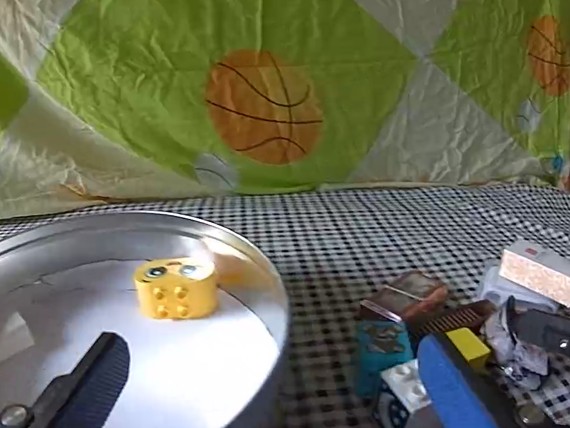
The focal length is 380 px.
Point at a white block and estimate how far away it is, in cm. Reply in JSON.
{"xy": [0, 337], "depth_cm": 21.0}
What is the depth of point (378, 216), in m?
0.477
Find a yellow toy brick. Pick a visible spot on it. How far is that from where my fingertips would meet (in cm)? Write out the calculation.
Where the fingertips would meet: pixel (271, 329), depth ≈ 13.1 cm
Yellow toy brick: pixel (175, 288), depth ≈ 26.3 cm
Forward = object depth − fingertip depth = 26.3 − 13.1 = 13.2 cm
Right of the fingertips ≈ -6.9 cm
Down from the fingertips ≈ 0.6 cm
Straight-line distance = √(forward² + right² + down²) = √(13.2² + (-6.9)² + 0.6²) = 14.9 cm
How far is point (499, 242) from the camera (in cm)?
40.6
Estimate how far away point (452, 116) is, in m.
0.531
